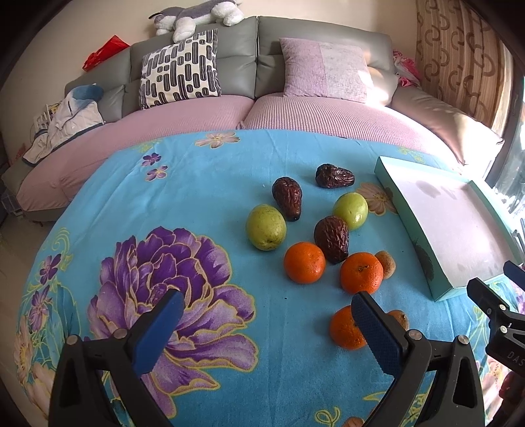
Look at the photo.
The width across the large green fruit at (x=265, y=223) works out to 4 centimeters.
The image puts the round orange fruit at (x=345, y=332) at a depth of 12 centimeters.
